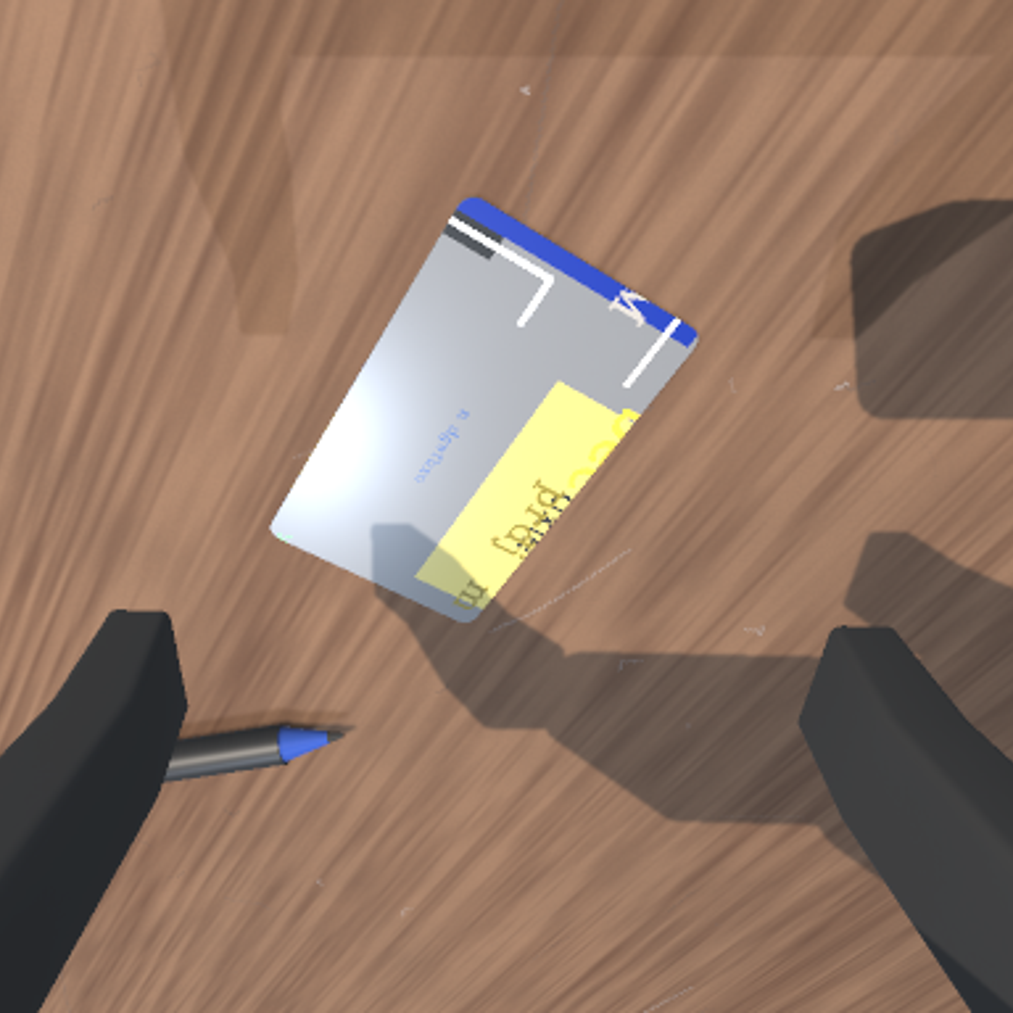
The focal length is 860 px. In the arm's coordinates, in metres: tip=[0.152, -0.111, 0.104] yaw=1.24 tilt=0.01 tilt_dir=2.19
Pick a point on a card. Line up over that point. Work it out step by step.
Card: pixel (478, 412)
Going straight down, the gripper lands at: (475, 455)
Gap right in the picture: about 0.001 m
Gap up in the picture: about 0.011 m
Picture right, in the arm's axes = (cos(yaw), sin(yaw)) = (cos(1.24), sin(1.24)) = (0.325, 0.946)
Picture up, in the arm's axes = (-sin(yaw), cos(yaw)) = (-0.946, 0.325)
Move = gap right * picture right + gap up * picture up = 0.001 * (0.325, 0.946) + 0.011 * (-0.946, 0.325) = (-0.010, 0.005) m
Target = tip + move = (0.152, -0.111) + (-0.010, 0.005) = (0.142, -0.106) m
Distance to move = sqrt((-0.010)^2 + 0.005^2) = 0.011 m
Lined up to begin with (within 0.02 m)? 0.011 < 0.02, so yes
